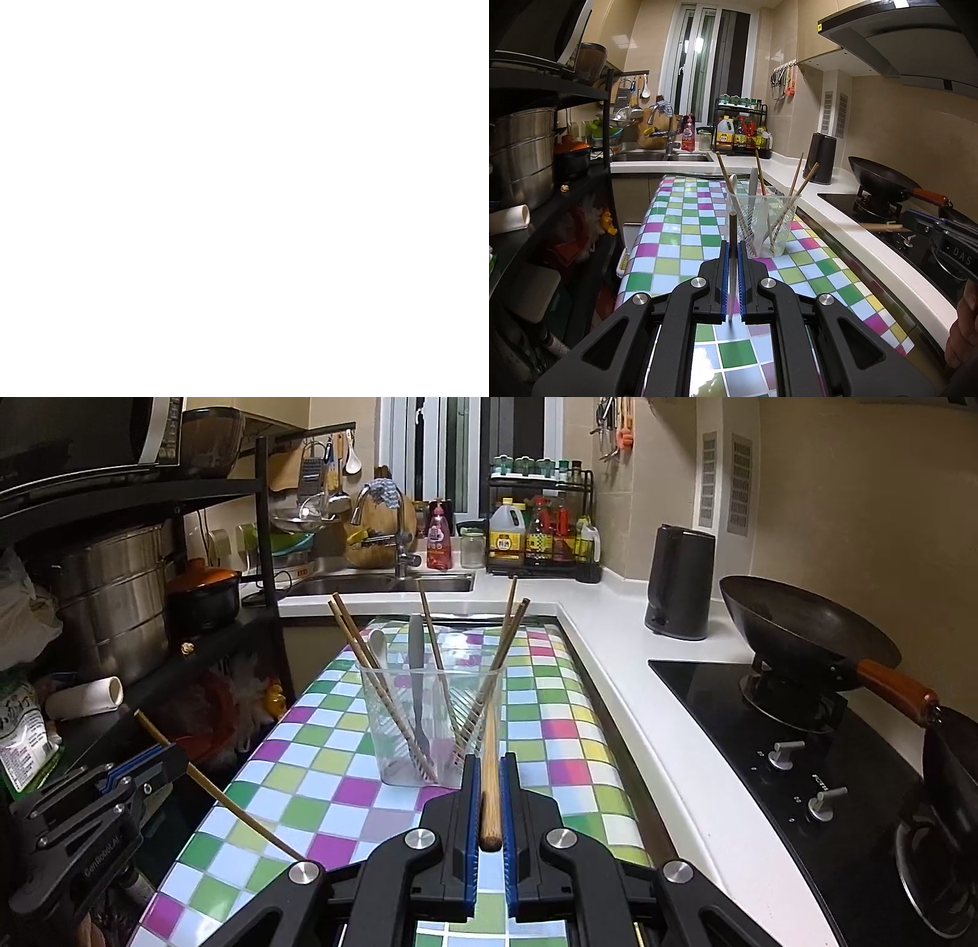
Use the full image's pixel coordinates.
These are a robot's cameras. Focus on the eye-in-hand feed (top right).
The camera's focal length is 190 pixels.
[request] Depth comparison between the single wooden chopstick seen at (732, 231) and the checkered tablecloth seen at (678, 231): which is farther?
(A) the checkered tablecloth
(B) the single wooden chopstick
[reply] (A)
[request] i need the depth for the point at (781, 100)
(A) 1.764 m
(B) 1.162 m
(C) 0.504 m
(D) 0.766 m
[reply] (B)
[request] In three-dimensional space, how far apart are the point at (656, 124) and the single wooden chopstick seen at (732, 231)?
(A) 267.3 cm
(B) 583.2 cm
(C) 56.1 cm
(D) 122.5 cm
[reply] (D)
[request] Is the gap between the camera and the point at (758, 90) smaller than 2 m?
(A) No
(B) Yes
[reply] (B)
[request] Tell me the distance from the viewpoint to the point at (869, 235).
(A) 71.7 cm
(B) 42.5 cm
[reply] (B)
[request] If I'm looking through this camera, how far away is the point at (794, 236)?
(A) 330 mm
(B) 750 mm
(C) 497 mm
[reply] (C)
